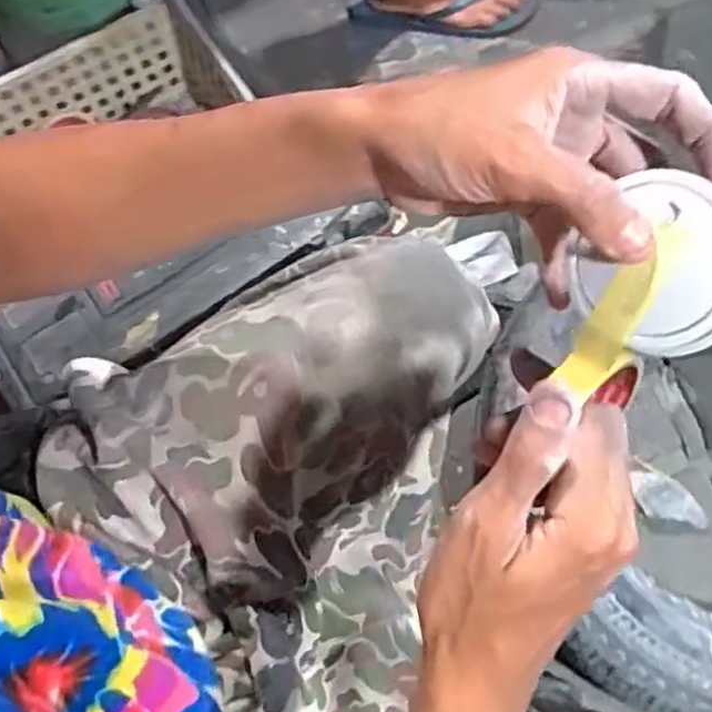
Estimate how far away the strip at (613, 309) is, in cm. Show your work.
Opposite edges: (682, 229), (569, 401)
Real size ≈ 8.1 cm
Size in the image = √((682 − 569)² + (401 − 229)²) = 206 px
Focal length ≈ 760 px
Depth = focal length × real size ÷ size in the image = 760 × 8.1 ÷ 206 = 29.9 cm
